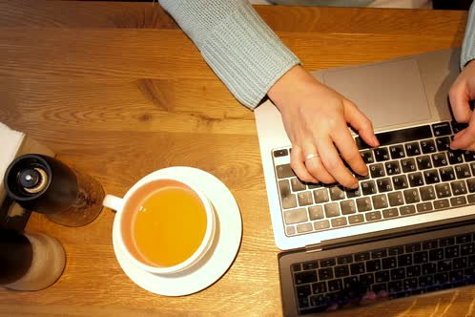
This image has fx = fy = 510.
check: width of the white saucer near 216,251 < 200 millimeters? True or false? True
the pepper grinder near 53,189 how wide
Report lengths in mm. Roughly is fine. About 60 millimeters
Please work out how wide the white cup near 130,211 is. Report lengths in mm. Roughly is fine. About 107 millimeters
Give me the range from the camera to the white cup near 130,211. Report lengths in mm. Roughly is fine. About 560 millimeters
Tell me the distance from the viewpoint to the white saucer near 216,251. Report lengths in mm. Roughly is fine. About 594 millimeters
